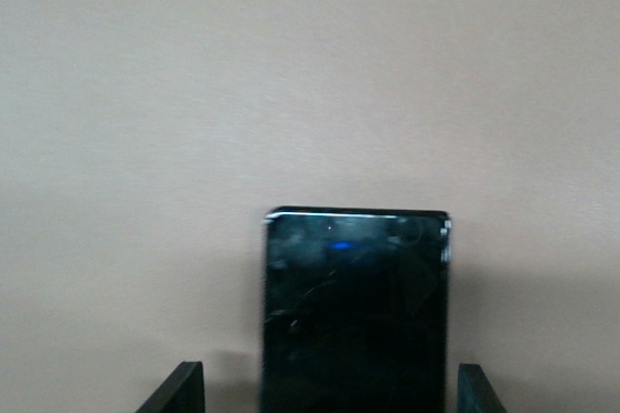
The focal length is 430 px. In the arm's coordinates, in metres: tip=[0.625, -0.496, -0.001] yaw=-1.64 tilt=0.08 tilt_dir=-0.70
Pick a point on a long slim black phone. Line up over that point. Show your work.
Long slim black phone: at (356, 339)
Going straight down, the gripper lands at: (332, 372)
Error right in the image ≈ 0.010 m
Error up in the image ≈ 0.016 m
Image right, in the arm's axes = (cos(yaw), sin(yaw)) = (cos(-1.64), sin(-1.64)) = (-0.069, -0.998)
Image up, in the arm's axes = (-sin(yaw), cos(yaw)) = (0.998, -0.069)
Move = error right · image right + error up · image up = 0.010 · (-0.069, -0.998) + 0.016 · (0.998, -0.069) = (0.015, -0.011) m
Goal = tip + move = (0.625, -0.496) + (0.015, -0.011) = (0.640, -0.507) m
Length of the move = √(0.015² + (-0.011)²) = 0.019 m
Already lined up (within 0.02 m)? 0.019 < 0.02, so yes
